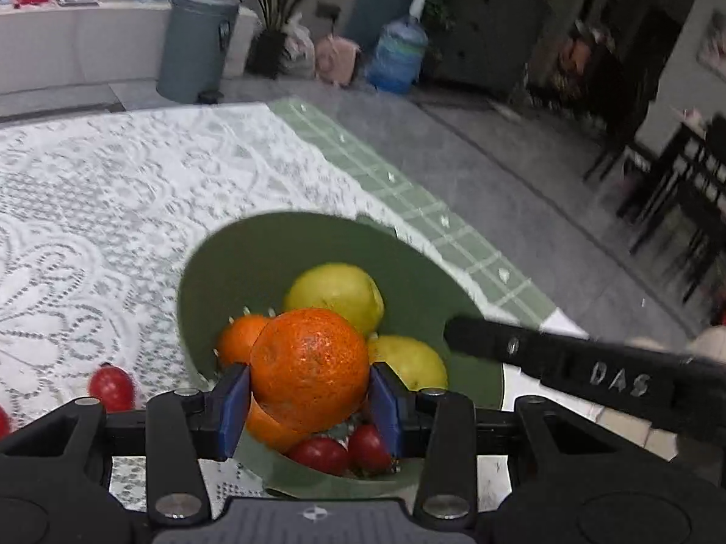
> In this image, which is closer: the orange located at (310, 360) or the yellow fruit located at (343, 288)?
orange
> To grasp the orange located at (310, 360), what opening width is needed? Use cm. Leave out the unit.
3.8
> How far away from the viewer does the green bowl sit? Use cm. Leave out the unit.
29.6
